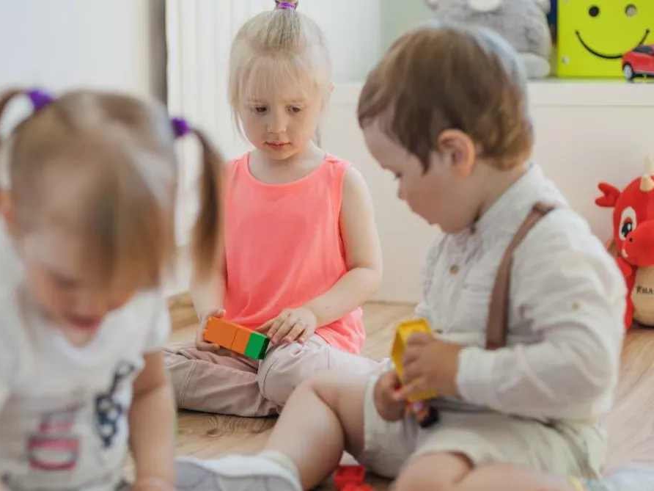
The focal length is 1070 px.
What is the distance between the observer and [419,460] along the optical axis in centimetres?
105

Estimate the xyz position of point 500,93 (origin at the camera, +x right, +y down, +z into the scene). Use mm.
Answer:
(164, -144, 1027)

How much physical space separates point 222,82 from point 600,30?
0.89 m

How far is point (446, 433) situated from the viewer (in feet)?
3.51

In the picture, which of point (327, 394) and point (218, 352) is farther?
point (218, 352)

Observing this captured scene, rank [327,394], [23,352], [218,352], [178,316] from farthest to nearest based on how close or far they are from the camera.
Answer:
[178,316]
[218,352]
[327,394]
[23,352]

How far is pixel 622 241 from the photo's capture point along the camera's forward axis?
79.8 inches

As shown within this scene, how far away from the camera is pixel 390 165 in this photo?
1.07 metres

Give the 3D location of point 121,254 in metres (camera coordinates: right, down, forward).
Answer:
(-0.15, 0.01, 0.77)

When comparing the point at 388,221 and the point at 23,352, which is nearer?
the point at 23,352

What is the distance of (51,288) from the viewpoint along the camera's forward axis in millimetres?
809

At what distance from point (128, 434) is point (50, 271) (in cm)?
24

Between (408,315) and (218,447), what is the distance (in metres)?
0.82

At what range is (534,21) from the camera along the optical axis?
2.34 meters

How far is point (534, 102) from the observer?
2144mm

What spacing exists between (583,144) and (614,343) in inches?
46.6

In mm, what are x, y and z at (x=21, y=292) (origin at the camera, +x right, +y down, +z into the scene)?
(-239, 37, 832)

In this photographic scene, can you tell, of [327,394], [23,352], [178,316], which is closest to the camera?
[23,352]

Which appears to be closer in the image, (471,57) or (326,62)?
(471,57)

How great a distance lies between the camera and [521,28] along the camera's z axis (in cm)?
234

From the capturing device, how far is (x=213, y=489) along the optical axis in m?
1.05

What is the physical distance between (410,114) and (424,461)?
1.09ft

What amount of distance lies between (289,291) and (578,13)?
46.6 inches
